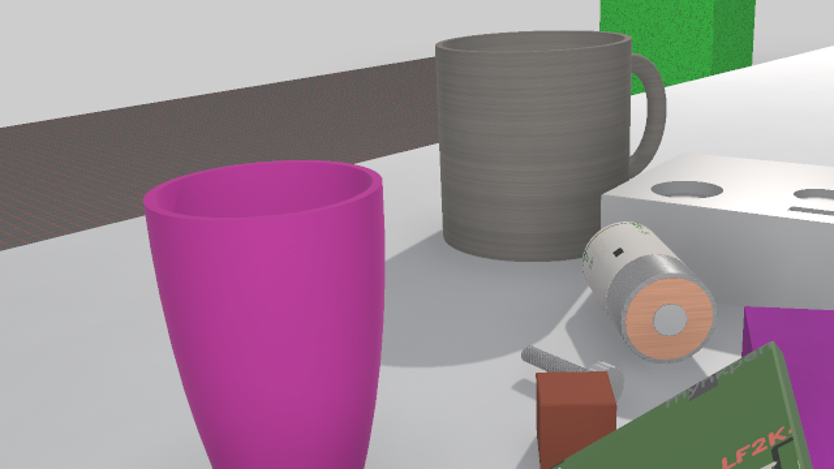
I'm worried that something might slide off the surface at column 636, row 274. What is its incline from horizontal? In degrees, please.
33

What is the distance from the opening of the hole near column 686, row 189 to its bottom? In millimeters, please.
5

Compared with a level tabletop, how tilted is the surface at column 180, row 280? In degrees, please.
87

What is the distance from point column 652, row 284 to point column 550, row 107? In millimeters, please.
121

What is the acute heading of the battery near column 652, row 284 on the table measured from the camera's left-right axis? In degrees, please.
87

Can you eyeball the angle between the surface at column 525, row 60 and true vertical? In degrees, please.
0

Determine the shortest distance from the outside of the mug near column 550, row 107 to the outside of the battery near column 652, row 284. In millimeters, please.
52

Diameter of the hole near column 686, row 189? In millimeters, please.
29

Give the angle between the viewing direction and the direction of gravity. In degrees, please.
73

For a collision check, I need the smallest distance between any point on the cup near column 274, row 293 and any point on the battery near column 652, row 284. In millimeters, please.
99

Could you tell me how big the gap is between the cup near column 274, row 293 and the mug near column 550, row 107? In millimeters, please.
168

